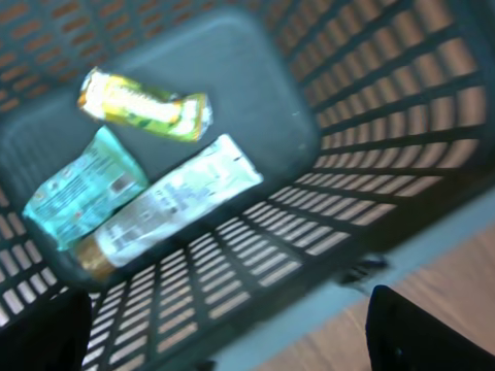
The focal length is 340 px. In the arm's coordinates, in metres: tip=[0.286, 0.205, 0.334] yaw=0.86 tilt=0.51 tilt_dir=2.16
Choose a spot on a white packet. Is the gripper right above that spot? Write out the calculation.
White packet: pixel (175, 201)
Spot straight below the gripper: (183, 225)
Offset right in the image ≈ -0.010 m
Offset up in the image ≈ 0.027 m
Image right, in the arm's axes = (cos(yaw), sin(yaw)) = (cos(0.86), sin(0.86)) = (0.652, 0.758)
Image up, in the arm's axes = (-sin(yaw), cos(yaw)) = (-0.758, 0.652)
Move = offset right * image right + offset up * image up = -0.010 * (0.652, 0.758) + 0.027 * (-0.758, 0.652) = (-0.027, 0.010) m
Goal = tip + move = (0.286, 0.205) + (-0.027, 0.010) = (0.259, 0.215) m
Distance to move = sqrt((-0.027)^2 + 0.010^2) = 0.029 m
Lined up (within 0.02 m)? 0.029 >= 0.02, so no
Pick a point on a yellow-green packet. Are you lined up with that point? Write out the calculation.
Yellow-green packet: pixel (144, 103)
Spot straight below the gripper: (183, 225)
Offset right in the image ≈ -0.043 m
Offset up in the image ≈ 0.130 m
Image right, in the arm's axes = (cos(yaw), sin(yaw)) = (cos(0.86), sin(0.86)) = (0.652, 0.758)
Image up, in the arm's axes = (-sin(yaw), cos(yaw)) = (-0.758, 0.652)
Move = offset right * image right + offset up * image up = -0.043 * (0.652, 0.758) + 0.130 * (-0.758, 0.652) = (-0.127, 0.052) m
Goal = tip + move = (0.286, 0.205) + (-0.127, 0.052) = (0.159, 0.257) m
Distance to move = sqrt((-0.127)^2 + 0.052^2) = 0.137 m
Lined up (within 0.02 m)? 0.137 >= 0.02, so no
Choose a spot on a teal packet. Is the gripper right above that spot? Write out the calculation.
Teal packet: pixel (86, 186)
Spot straight below the gripper: (183, 225)
Offset right in the image ≈ -0.109 m
Offset up in the image ≈ 0.044 m
Image right, in the arm's axes = (cos(yaw), sin(yaw)) = (cos(0.86), sin(0.86)) = (0.652, 0.758)
Image up, in the arm's axes = (-sin(yaw), cos(yaw)) = (-0.758, 0.652)
Move = offset right * image right + offset up * image up = -0.109 * (0.652, 0.758) + 0.044 * (-0.758, 0.652) = (-0.104, -0.054) m
Goal = tip + move = (0.286, 0.205) + (-0.104, -0.054) = (0.182, 0.151) m
Distance to move = sqrt((-0.104)^2 + (-0.054)^2) = 0.117 m
Lined up (within 0.02 m)? 0.117 >= 0.02, so no
